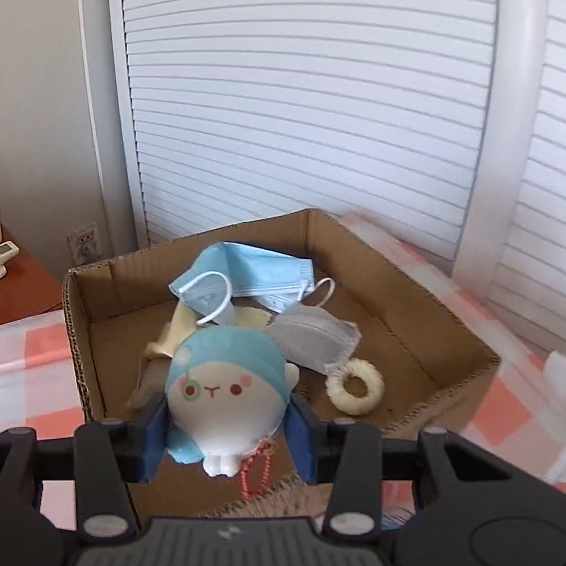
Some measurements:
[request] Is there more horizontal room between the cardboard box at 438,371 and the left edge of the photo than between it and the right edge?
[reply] Yes
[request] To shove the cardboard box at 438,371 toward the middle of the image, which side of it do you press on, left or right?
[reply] Right
